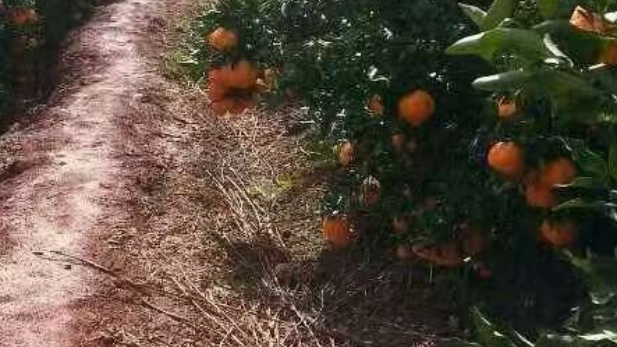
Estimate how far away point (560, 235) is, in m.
2.06
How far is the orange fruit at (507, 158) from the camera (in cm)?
198.0
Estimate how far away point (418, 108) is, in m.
2.46
